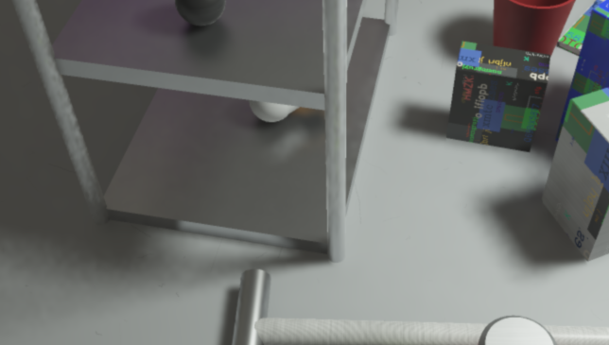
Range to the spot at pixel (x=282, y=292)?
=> around 72.6 cm
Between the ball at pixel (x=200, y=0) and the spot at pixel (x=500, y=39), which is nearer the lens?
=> the ball at pixel (x=200, y=0)
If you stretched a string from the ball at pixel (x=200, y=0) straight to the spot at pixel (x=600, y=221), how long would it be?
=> around 38.4 cm
